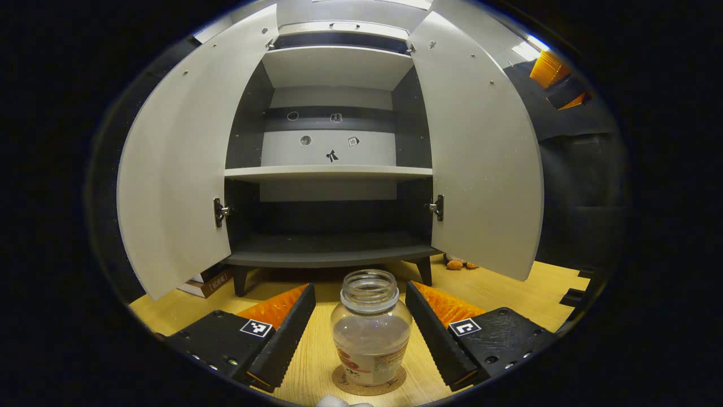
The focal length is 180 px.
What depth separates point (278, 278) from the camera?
0.438 meters

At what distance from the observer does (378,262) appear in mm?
361

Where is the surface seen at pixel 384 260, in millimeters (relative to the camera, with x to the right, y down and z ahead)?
(50, 132, 363)

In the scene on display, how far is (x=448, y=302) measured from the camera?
3.91 inches

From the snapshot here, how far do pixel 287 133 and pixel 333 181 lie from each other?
25.5cm

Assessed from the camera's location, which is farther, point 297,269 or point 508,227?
point 297,269

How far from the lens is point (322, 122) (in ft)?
1.838

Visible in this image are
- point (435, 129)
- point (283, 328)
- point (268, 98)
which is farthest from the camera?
point (268, 98)

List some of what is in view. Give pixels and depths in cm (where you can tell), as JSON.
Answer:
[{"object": "grey cabinet", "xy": [330, 169], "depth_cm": 32.0}, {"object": "round cork coaster", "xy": [368, 390]}, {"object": "clear capless bottle", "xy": [371, 331]}]

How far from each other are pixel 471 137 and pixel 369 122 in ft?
1.437

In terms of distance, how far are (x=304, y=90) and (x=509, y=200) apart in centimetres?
73.7

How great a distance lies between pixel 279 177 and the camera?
1.229 feet

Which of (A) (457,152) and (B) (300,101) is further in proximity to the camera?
(B) (300,101)

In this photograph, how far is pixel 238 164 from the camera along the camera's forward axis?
13.93 inches

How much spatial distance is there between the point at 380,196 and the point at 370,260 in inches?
11.86

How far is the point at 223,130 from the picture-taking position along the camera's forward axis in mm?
247

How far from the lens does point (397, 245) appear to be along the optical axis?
43.0 cm

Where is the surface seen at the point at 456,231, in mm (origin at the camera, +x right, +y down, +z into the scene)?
(184, 56, 310)
